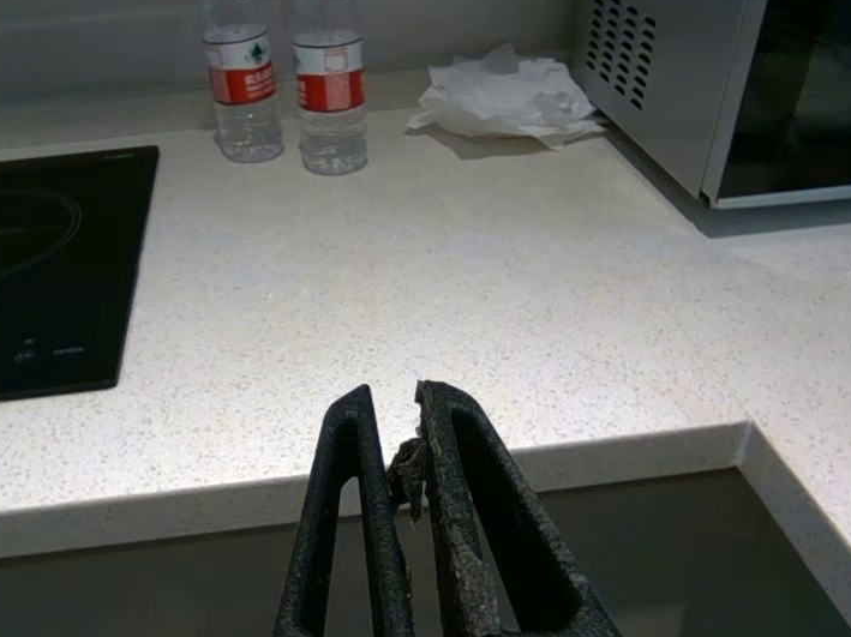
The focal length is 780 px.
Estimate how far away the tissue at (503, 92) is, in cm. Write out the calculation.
True size ≈ 17.1 cm
Edges: (431, 82), (591, 105)
Size in pixels = √((591 - 431)² + (105 - 82)²) = 162 px
Distance from the camera = focal length · true size / size in pixels = 780 · 17.1 / 162 = 82.3 cm
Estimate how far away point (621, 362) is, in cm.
50.7
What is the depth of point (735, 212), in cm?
65.6
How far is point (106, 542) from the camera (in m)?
0.46
